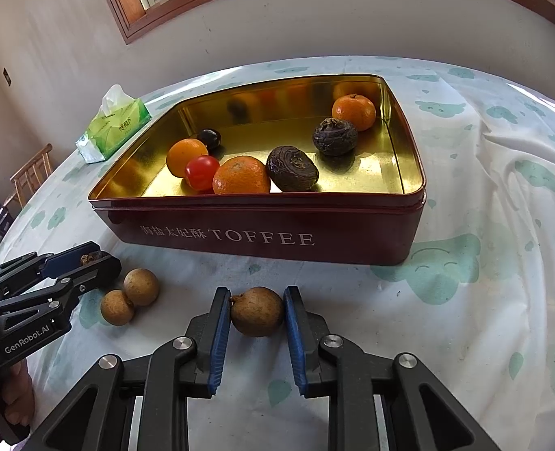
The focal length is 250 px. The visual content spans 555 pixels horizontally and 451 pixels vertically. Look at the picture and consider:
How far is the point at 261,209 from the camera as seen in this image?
116 mm

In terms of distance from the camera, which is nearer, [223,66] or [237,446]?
[237,446]

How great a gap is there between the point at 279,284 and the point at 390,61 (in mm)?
470

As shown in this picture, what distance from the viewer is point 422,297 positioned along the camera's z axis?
4.33 inches

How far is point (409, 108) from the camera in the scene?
240mm

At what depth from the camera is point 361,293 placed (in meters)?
0.12

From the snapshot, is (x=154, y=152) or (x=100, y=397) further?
(x=154, y=152)

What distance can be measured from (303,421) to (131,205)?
158mm

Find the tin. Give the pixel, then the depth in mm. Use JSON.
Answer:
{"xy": [259, 236], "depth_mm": 133}

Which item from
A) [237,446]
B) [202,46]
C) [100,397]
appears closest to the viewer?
[100,397]

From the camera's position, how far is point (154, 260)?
16.8 centimetres

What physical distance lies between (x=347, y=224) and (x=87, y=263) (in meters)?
0.17

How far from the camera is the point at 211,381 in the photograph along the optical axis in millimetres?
64

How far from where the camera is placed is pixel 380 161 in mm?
186

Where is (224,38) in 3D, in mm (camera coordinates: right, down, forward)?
(-141, -541, 563)

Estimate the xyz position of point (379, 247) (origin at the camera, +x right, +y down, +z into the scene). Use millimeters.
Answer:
(52, 11, 119)

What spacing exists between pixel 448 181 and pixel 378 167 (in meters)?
0.06

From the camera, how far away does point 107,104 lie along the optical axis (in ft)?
1.06

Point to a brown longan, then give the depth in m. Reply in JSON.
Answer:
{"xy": [256, 311], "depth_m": 0.108}

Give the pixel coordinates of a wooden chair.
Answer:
(32,171)
